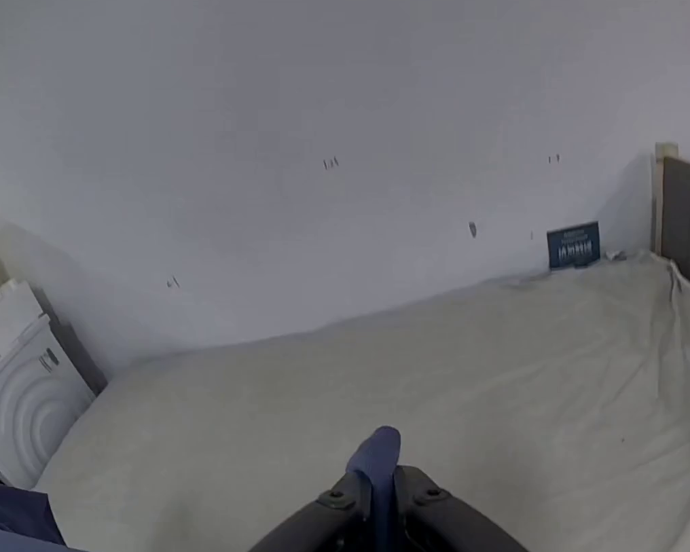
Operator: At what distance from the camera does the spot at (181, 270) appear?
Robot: 121.3 cm
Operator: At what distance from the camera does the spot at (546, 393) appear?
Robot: 64.5 cm
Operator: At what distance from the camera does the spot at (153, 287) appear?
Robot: 125.4 cm
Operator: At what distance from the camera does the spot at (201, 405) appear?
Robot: 99.3 cm
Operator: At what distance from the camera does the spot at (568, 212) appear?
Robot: 99.6 cm
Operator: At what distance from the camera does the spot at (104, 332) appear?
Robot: 137.2 cm
